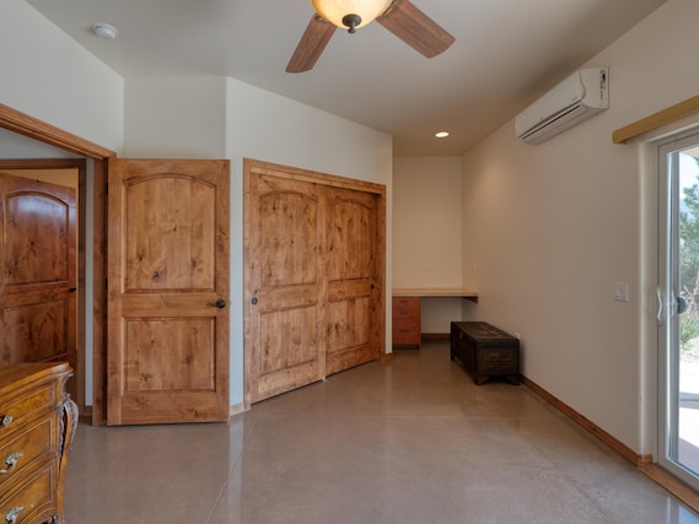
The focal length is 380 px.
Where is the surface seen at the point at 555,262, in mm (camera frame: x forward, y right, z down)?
(3291, 1726, -1)

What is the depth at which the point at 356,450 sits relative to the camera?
256 centimetres

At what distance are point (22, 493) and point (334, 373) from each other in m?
2.99

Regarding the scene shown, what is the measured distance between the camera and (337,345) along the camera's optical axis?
13.8 ft

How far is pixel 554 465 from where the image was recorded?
7.93ft

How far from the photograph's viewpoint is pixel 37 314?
3810 mm

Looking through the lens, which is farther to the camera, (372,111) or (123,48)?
(372,111)

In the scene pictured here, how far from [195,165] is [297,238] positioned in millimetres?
1202

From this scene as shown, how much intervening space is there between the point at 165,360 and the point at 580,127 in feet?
11.9

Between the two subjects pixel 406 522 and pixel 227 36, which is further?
pixel 227 36

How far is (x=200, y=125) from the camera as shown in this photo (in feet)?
10.0

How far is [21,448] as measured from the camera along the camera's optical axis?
4.57ft

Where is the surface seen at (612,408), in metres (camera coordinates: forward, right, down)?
(2.64, 1.76, 0.98)

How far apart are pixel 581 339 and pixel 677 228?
1055 mm

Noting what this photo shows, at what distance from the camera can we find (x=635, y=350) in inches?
96.8

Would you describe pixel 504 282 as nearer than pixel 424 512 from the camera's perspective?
No

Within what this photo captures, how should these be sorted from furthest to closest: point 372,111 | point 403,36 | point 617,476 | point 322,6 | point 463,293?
point 463,293 > point 372,111 > point 617,476 > point 403,36 > point 322,6

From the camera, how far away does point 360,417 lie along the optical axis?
3.09m

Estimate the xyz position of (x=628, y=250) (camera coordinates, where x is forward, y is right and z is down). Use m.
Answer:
(2.50, 1.76, -0.07)

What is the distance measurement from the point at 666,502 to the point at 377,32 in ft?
10.2

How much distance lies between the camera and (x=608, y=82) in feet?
8.67

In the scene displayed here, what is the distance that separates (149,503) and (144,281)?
152 centimetres

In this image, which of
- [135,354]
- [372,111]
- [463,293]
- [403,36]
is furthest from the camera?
[463,293]
